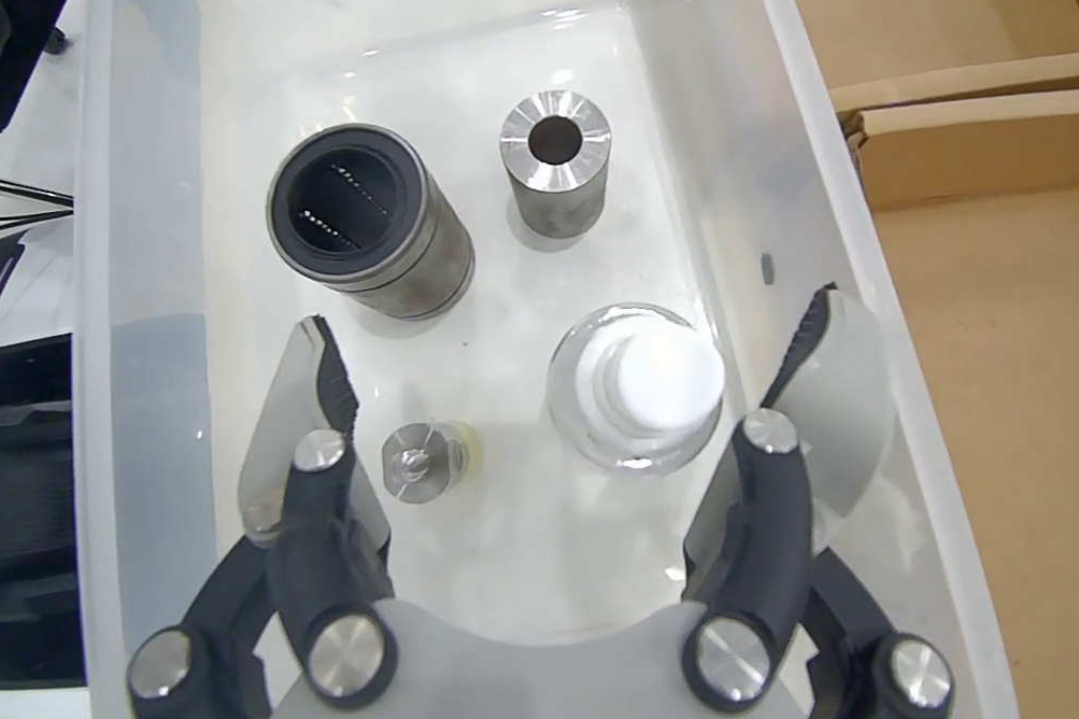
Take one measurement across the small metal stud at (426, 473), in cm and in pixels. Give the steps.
Actual size: about 2.5 cm
Opposite edges: (426, 423), (426, 503)
Size in the image = 503 - 423 = 80 px
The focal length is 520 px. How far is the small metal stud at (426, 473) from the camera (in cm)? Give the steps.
Distance = focal length * actual size / size in the image = 520 * 2.5 / 80 = 16.2 cm
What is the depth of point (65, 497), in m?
0.48
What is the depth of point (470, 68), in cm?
24.2
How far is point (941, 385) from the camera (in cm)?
19.7
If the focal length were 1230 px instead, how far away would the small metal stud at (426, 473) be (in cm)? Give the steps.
Distance = focal length * actual size / size in the image = 1230 * 2.5 / 80 = 38.4 cm
